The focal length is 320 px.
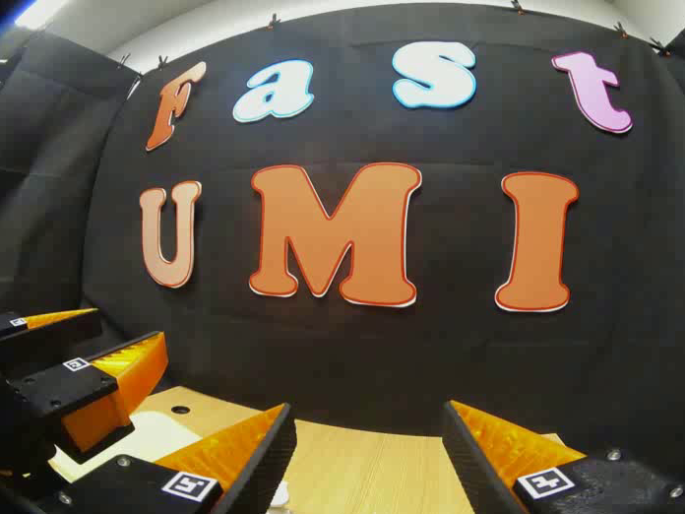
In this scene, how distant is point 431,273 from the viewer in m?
0.590

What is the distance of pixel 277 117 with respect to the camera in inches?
27.28

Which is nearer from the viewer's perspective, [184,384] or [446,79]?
[446,79]

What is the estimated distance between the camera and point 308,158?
2.166 ft

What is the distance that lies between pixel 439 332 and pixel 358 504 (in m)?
0.417

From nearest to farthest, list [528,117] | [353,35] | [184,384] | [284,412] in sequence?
[284,412], [528,117], [353,35], [184,384]

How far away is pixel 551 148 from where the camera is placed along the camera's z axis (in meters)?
0.509

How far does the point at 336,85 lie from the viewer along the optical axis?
64.8cm

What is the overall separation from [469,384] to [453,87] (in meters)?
0.731

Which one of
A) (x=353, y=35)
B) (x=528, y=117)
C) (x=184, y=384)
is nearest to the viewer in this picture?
(x=528, y=117)

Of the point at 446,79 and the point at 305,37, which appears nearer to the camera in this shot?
the point at 446,79

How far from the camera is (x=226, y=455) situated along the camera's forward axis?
9.1cm

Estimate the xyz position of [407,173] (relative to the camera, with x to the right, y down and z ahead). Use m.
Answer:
(0.127, -0.187, 0.594)

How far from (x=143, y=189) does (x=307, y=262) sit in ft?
2.122

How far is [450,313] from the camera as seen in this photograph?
584 millimetres

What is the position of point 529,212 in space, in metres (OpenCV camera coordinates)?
(0.360, -0.103, 0.532)

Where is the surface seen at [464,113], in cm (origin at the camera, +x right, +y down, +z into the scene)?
(24.6, -34.1, 55.9)

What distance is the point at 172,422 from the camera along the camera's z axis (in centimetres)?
60.8

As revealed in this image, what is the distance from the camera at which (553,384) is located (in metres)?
0.524

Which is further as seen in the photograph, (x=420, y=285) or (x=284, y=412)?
(x=420, y=285)

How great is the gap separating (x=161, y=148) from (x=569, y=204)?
110.3 cm

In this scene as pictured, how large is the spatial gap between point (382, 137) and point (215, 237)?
1.548 ft

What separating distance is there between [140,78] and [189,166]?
77.8cm
